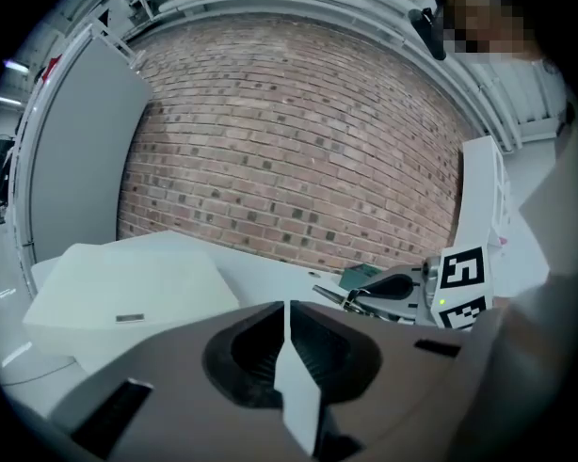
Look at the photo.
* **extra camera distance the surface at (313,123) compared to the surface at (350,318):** 19.6 in
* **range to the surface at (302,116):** 22.1 in
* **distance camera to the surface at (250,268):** 19.1 in
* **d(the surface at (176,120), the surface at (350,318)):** 38.7 in
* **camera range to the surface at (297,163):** 23.4 in
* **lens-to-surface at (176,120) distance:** 20.0 in
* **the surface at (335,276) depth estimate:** 24.7 in
